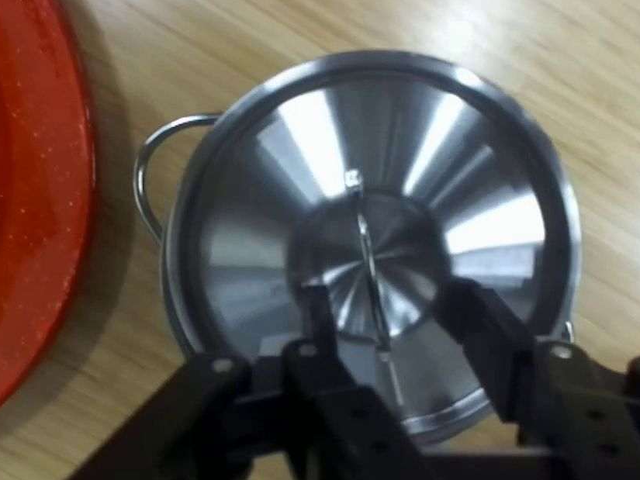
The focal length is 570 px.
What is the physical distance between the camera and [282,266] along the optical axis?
17.5cm

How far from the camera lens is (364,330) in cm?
17.7

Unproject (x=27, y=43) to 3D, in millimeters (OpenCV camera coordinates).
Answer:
(-102, -68, 198)

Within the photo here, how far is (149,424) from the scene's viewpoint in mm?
97

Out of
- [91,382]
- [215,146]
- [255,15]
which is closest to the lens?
[215,146]

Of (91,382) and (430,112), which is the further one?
(91,382)

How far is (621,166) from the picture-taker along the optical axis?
0.217 metres

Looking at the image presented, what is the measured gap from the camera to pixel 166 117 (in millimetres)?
214

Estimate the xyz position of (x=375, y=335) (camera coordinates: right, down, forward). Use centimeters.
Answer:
(1.7, 3.0, 17.8)

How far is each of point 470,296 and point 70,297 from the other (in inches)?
5.67

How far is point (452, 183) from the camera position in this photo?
0.560 ft

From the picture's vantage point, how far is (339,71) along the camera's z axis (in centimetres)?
16.4

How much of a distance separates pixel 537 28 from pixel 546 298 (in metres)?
0.101

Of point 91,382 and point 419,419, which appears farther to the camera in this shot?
point 91,382

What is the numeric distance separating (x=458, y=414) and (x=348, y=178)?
3.22 inches

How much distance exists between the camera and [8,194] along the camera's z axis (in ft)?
0.715

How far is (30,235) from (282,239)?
0.105 metres
